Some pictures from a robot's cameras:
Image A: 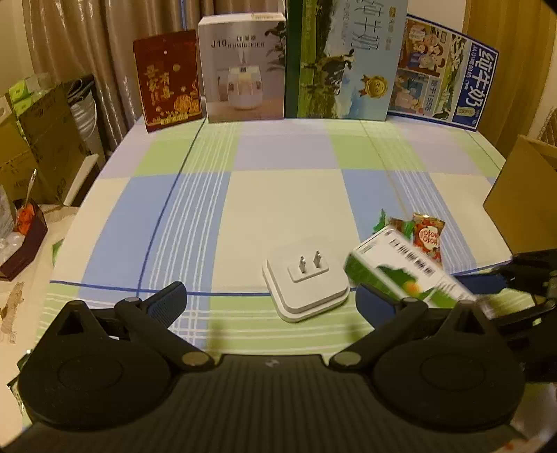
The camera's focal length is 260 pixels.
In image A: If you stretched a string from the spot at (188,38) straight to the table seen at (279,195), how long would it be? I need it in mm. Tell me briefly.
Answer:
approx 287 mm
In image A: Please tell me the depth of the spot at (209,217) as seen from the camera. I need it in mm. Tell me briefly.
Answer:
273 mm.
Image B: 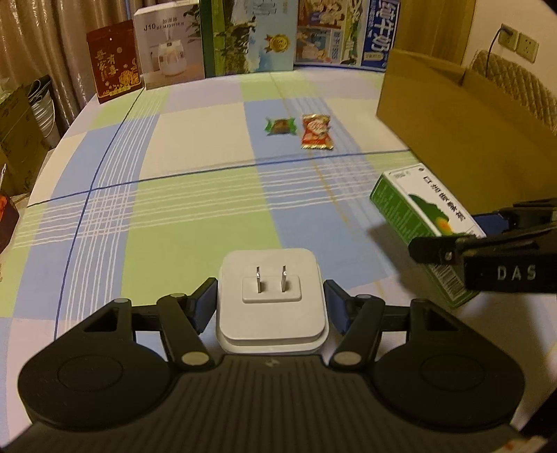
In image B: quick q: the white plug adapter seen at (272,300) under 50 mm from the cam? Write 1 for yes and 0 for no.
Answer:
0
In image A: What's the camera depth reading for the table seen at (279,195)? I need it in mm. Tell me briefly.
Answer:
Its depth is about 297 mm.
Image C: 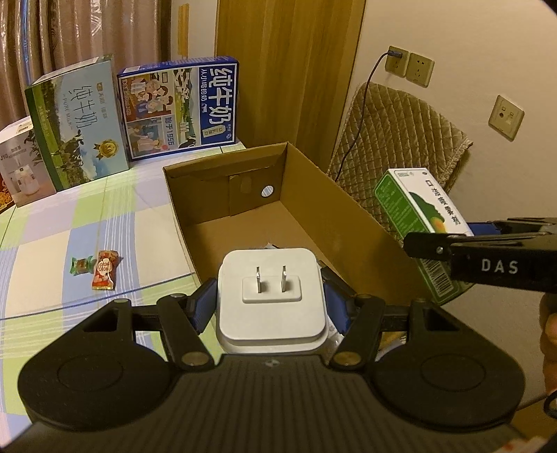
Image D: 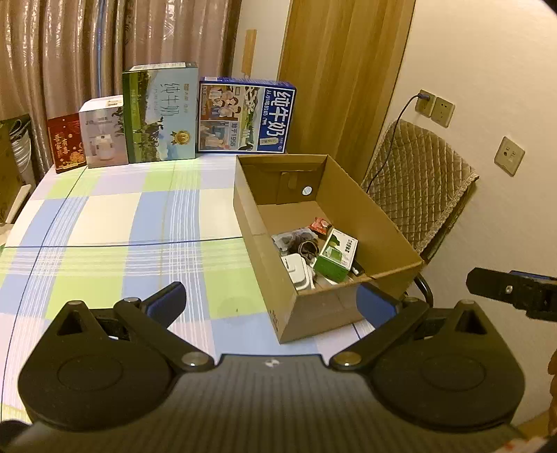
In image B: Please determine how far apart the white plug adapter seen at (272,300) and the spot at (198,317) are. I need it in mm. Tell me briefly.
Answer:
They're about 37 mm apart.
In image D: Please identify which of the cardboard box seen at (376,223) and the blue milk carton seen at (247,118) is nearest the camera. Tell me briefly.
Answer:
the cardboard box
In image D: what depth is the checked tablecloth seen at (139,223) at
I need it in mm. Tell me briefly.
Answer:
490 mm from the camera.
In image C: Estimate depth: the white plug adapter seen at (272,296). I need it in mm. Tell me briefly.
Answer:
Its depth is about 121 mm.
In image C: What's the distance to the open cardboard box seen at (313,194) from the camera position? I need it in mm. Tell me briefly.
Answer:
About 401 mm from the camera.
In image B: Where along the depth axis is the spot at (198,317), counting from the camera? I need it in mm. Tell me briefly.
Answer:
Looks like 104 mm.
